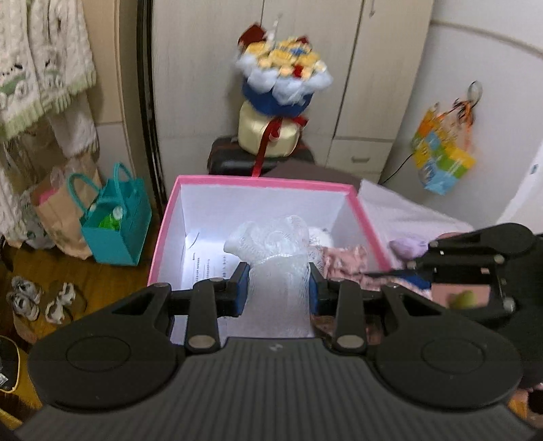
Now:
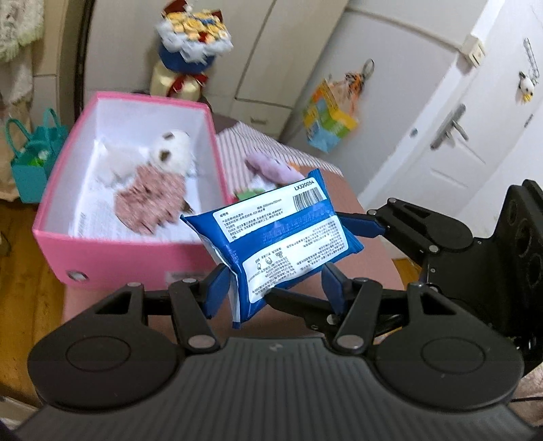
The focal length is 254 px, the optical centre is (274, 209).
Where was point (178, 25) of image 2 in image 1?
[263, 59]
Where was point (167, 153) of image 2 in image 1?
hidden
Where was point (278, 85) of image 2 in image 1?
[377, 118]
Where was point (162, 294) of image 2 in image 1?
on the gripper
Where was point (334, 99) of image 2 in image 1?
[447, 134]
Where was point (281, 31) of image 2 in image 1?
[373, 55]
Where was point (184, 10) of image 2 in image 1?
[265, 39]
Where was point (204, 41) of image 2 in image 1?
[299, 77]
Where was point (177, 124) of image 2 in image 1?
[307, 214]
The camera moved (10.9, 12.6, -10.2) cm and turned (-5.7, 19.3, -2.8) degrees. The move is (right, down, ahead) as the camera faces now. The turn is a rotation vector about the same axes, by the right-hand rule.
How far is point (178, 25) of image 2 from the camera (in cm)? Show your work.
Same point in image 1: (263, 59)
Lens distortion: too large to triangulate
Depth ~ 57.8 cm
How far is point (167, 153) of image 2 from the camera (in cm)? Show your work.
Same point in image 1: hidden, so can't triangulate
Depth ~ 36.5 cm
